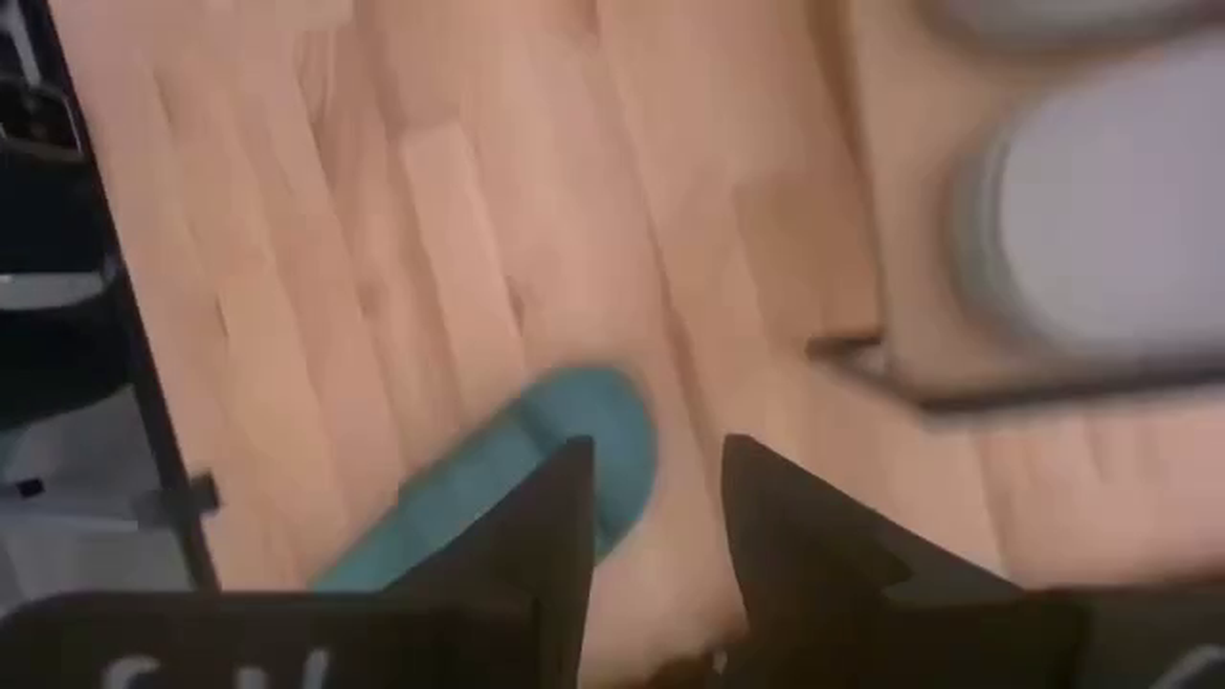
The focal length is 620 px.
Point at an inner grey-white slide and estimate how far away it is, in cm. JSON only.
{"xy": [1091, 190], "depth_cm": 16.2}
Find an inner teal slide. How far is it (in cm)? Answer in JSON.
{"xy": [584, 402], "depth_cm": 33.9}
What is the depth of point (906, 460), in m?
0.343
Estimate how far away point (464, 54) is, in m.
0.366
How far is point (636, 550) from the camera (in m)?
0.368
